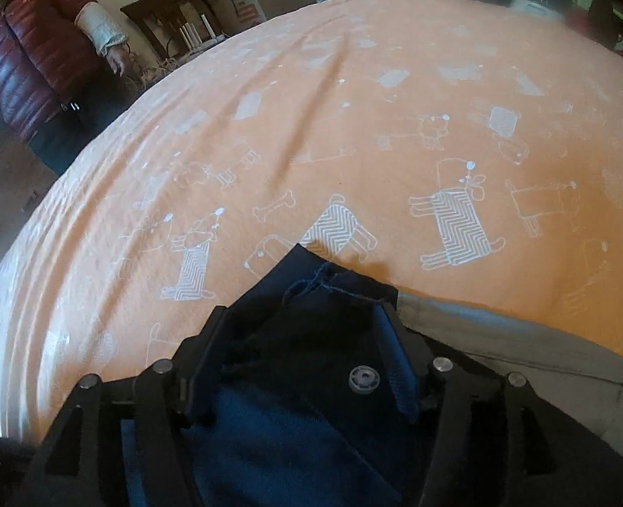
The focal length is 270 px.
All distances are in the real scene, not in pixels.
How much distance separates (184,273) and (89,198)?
0.21 meters

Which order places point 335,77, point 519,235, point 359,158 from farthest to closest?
1. point 335,77
2. point 359,158
3. point 519,235

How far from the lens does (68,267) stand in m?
0.18

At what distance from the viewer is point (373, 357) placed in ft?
0.33

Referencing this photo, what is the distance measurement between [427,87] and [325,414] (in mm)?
237

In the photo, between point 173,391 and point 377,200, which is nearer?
point 173,391

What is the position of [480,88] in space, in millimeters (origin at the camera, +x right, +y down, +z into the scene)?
(146, -139, 171)

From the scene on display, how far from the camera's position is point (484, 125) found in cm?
14.8

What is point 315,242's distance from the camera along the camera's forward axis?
0.443ft

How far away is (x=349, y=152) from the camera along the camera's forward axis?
0.16 m

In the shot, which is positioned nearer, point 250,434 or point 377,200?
point 250,434

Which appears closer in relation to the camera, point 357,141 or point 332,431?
point 332,431

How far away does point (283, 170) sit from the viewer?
16.6cm

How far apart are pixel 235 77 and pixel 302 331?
0.33m

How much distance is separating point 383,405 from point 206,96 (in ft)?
1.14

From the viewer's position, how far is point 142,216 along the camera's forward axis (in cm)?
18.2

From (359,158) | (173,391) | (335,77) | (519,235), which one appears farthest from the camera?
(335,77)

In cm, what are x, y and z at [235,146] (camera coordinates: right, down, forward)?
(-5.9, -8.3, 19.5)

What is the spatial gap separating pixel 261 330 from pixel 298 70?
271 mm

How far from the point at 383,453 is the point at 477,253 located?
0.09 metres

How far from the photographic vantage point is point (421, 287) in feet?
0.36

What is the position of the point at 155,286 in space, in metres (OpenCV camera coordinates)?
(-0.093, 0.020, 0.145)

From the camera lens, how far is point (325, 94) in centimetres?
20.6
